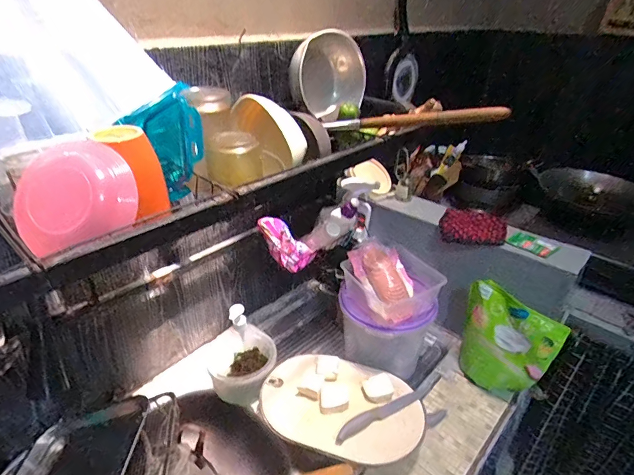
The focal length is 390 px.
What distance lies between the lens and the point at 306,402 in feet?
2.483

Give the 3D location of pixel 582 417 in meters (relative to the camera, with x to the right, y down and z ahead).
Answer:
(0.784, 0.532, 1.161)

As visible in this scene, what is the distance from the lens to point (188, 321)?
2.946 feet

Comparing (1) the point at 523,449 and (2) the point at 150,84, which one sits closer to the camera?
(2) the point at 150,84

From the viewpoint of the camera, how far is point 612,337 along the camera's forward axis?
1.046m

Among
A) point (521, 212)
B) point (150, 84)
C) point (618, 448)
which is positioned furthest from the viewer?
point (521, 212)

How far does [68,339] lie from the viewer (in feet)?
2.403

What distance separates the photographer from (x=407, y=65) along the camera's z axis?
42.04 inches

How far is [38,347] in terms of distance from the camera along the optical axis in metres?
0.704

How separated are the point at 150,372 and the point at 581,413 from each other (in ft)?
3.929

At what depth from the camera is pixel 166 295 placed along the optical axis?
82.5 cm

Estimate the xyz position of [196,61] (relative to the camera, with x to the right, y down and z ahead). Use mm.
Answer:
(-209, -306, 684)

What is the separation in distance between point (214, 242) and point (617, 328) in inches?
41.86

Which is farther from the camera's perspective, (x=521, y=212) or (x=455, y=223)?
(x=521, y=212)

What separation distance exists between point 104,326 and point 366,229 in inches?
25.78

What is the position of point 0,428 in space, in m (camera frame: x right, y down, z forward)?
(-0.534, 0.323, 0.664)

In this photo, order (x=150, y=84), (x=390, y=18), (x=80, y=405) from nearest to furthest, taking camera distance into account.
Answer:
(x=150, y=84) < (x=80, y=405) < (x=390, y=18)

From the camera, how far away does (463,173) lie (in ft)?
4.484

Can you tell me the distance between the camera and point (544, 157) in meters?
1.239

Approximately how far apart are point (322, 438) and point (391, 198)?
60.3 cm

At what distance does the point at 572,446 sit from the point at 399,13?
1371 mm

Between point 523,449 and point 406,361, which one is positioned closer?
point 406,361

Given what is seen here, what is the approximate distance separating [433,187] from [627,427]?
858mm
